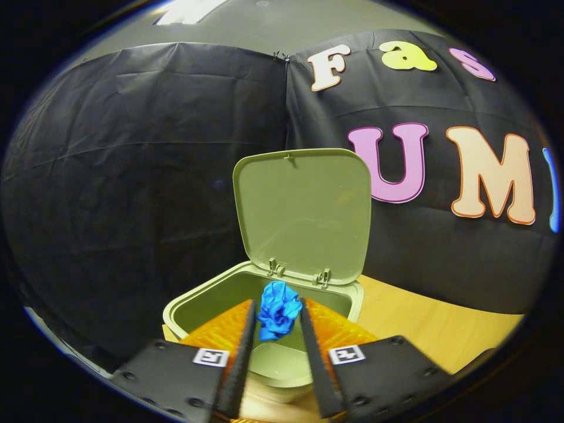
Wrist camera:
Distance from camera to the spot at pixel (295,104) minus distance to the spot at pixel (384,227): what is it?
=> 26.0 centimeters
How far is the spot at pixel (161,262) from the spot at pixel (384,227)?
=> 103.6 centimeters
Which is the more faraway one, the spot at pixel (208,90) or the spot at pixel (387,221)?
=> the spot at pixel (208,90)
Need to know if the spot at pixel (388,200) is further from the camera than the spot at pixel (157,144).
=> nope
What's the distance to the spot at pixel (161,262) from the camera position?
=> 82.0 centimeters
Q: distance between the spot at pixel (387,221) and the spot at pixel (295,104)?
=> 79.0 centimeters
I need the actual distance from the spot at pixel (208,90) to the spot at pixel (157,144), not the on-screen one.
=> 46.2 centimeters
